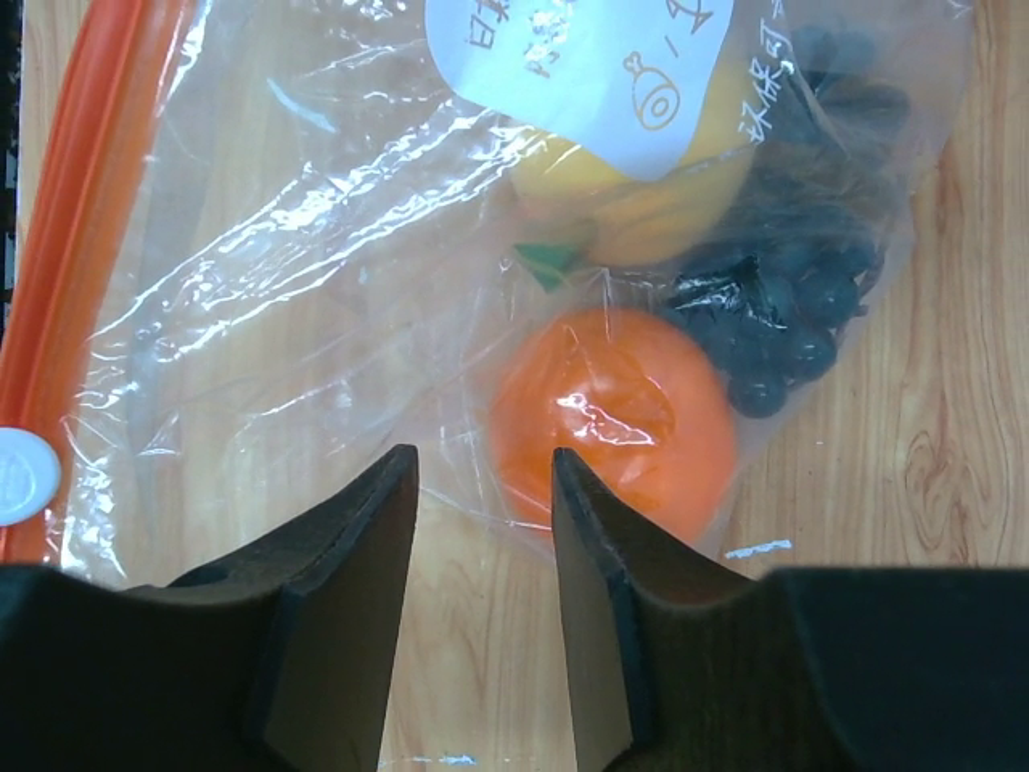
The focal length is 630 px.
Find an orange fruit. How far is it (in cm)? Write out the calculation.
Location: (608, 385)
Edge pixels: (491, 408), (733, 433)
Size in pixels = sqrt((733 - 491)^2 + (433 - 408)^2) = 243 px
True size: about 7.8 cm
Distance = focal length * true size / size in pixels = 630 * 7.8 / 243 = 20.2 cm
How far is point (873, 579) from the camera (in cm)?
3.3
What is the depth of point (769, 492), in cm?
24.4
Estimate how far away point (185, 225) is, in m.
0.245
